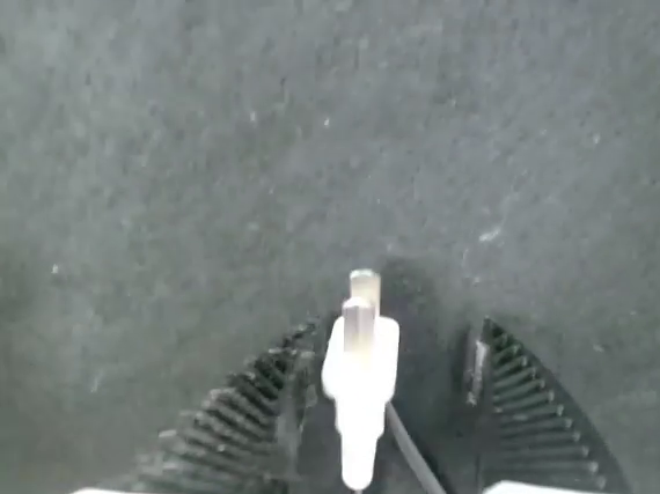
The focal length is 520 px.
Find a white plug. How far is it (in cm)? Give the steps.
Position in the image: (359, 373)
Edge pixels: (322, 370), (394, 388)
Size in pixels = √((394 - 322)² + (388 - 370)²) = 74 px
Actual size ≈ 1.6 cm
Depth = focal length · actual size / size in pixels = 520 · 1.6 / 74 = 11.2 cm
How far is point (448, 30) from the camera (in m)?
0.105
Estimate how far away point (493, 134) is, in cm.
11.1
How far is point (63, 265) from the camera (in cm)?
12.2
